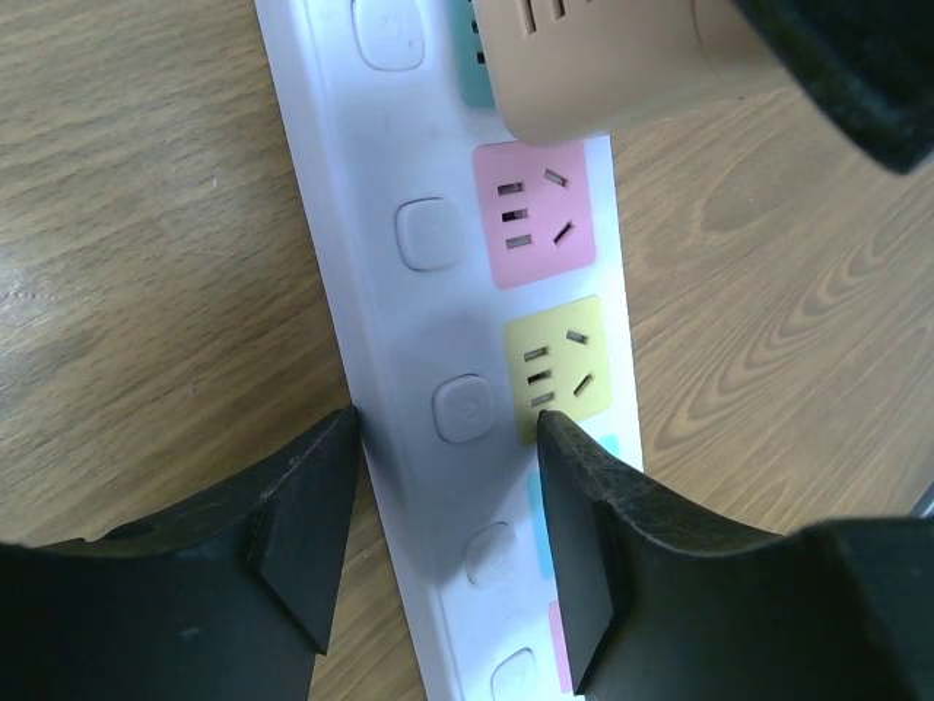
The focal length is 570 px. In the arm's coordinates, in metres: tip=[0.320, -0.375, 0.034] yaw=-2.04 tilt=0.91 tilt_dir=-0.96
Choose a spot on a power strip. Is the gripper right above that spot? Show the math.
Power strip: pixel (425, 336)
Spot straight below the gripper: (448, 420)
Error right in the image: about -0.013 m
Error up in the image: about 0.023 m
Image right, in the arm's axes = (cos(yaw), sin(yaw)) = (cos(-2.04), sin(-2.04)) = (-0.452, -0.892)
Image up, in the arm's axes = (-sin(yaw), cos(yaw)) = (0.892, -0.452)
Move = error right * image right + error up * image up = -0.013 * (-0.452, -0.892) + 0.023 * (0.892, -0.452) = (0.026, 0.001) m
Target = tip + move = (0.320, -0.375) + (0.026, 0.001) = (0.346, -0.374) m
Distance to move = sqrt(0.026^2 + 0.001^2) = 0.026 m
Lined up (within 0.02 m)? 0.026 >= 0.02, so no
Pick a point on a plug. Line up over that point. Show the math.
Plug: pixel (613, 66)
Spot straight below the gripper: (448, 420)
Error right in the image: about -0.006 m (as if seen from straight overhead; perspective puts the point's pixel right of the landing spot)
Error up in the image: about 0.067 m
Image right, in the arm's axes = (cos(yaw), sin(yaw)) = (cos(-2.04), sin(-2.04)) = (-0.452, -0.892)
Image up, in the arm's axes = (-sin(yaw), cos(yaw)) = (0.892, -0.452)
Move = error right * image right + error up * image up = -0.006 * (-0.452, -0.892) + 0.067 * (0.892, -0.452) = (0.062, -0.025) m
Target = tip + move = (0.320, -0.375) + (0.062, -0.025) = (0.382, -0.400) m
Distance to move = sqrt(0.062^2 + (-0.025)^2) = 0.067 m
Lined up before the move (within 0.02 m)? 0.067 >= 0.02, so no
